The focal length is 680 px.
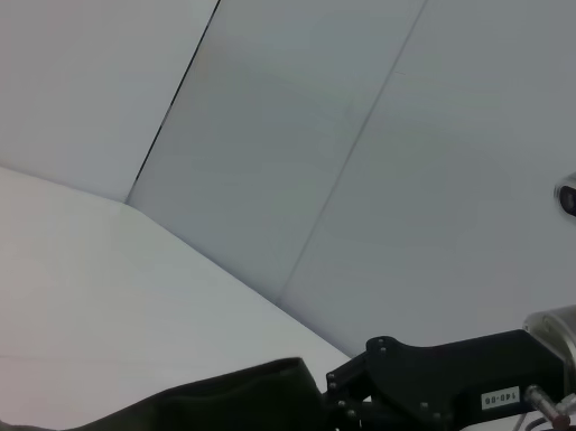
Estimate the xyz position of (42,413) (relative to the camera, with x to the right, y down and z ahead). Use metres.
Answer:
(-0.150, 0.121, 0.417)

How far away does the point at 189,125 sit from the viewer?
1202 millimetres

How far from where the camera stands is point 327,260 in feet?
3.347

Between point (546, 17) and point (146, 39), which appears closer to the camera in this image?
point (546, 17)

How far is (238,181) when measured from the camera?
1132mm

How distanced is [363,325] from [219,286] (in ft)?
0.699

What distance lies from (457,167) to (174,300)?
42.3 centimetres

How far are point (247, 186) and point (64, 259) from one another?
0.424 meters

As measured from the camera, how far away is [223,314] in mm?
848

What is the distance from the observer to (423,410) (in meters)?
0.373

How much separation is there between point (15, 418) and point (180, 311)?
0.373m

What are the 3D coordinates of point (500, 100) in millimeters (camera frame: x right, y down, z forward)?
(282, -154, 926)

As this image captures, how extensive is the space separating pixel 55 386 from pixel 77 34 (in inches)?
28.45

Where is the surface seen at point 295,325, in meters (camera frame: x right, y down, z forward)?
(0.010, 0.158, 0.986)

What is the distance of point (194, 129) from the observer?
3.921 feet

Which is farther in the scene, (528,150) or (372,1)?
(372,1)

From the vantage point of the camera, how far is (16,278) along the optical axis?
0.622m

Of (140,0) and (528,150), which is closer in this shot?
(528,150)

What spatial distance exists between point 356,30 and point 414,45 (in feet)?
0.331

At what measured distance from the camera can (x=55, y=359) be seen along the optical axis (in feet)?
1.636

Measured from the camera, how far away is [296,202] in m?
1.066
